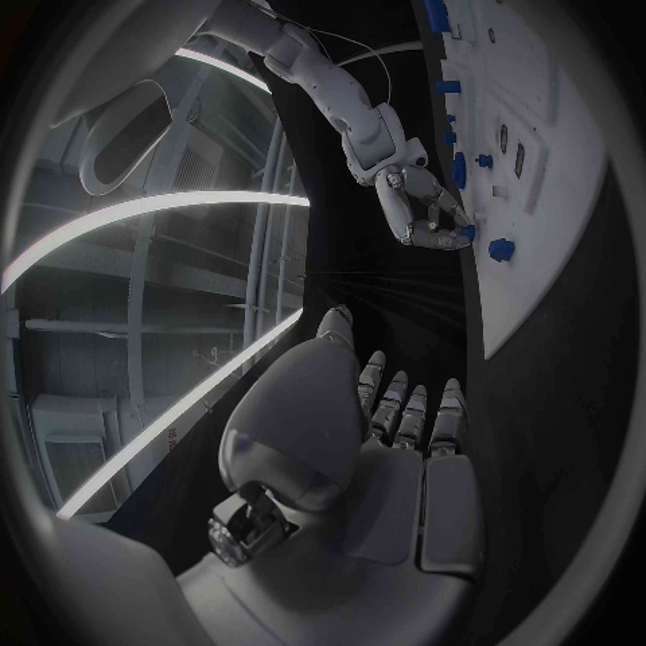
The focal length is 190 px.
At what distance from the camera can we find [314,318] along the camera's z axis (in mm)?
1276

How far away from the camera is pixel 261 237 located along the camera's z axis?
231.9 cm

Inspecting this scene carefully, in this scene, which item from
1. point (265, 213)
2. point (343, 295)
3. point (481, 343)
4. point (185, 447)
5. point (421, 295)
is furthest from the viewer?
point (265, 213)

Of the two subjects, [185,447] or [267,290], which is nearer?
[185,447]

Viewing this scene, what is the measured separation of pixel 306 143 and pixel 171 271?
1.614 m

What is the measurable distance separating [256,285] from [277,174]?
4.630 ft

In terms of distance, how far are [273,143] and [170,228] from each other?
6.038 ft

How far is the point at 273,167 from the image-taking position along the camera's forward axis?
2393 millimetres

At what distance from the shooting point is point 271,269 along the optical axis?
8.120 ft

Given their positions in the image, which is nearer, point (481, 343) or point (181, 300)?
point (481, 343)

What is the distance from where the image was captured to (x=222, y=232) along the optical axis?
2059 millimetres

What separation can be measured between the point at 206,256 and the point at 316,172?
4.967 ft

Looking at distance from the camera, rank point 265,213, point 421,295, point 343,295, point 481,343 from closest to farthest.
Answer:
point 481,343
point 421,295
point 343,295
point 265,213

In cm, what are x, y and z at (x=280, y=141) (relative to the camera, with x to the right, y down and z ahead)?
(-72.0, -231.1, 233.9)

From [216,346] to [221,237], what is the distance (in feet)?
3.740

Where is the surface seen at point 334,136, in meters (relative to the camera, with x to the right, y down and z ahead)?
(0.059, -1.054, 1.044)

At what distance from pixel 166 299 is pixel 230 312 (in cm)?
86.4

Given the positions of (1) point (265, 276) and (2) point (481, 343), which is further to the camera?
(1) point (265, 276)

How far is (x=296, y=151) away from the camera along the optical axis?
1.252 meters

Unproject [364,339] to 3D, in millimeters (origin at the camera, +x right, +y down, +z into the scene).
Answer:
(203, 68, 977)

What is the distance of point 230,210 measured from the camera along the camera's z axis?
211.2 cm

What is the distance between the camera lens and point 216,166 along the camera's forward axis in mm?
1853

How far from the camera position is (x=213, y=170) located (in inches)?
72.17
